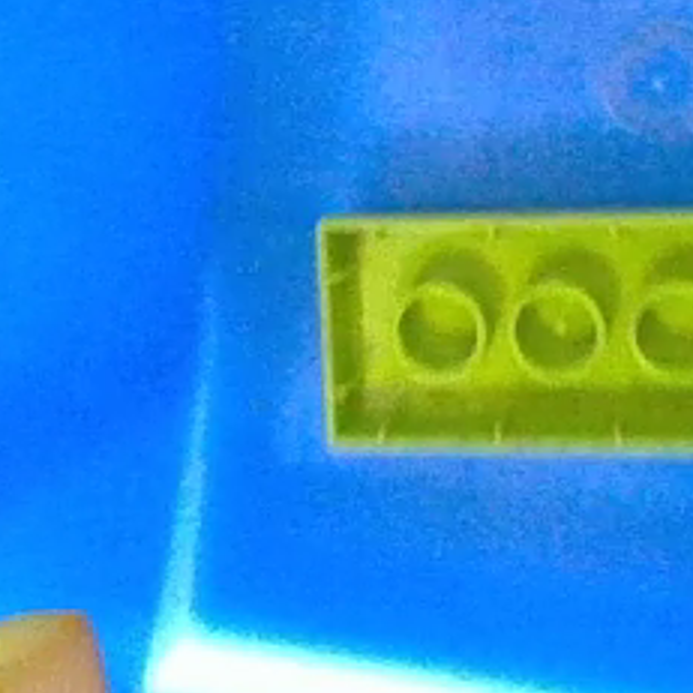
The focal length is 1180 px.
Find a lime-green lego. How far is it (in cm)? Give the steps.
Location: (475, 331)
Endpoints: (561, 214), (561, 448)
Apparent size = 448 − 214 = 234 px
Actual size ≈ 3.2 cm
Distance = focal length × actual size / apparent size = 1180 × 3.2 / 234 = 16.1 cm
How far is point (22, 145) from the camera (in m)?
0.13
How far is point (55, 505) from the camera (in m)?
0.14
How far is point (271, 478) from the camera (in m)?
0.18
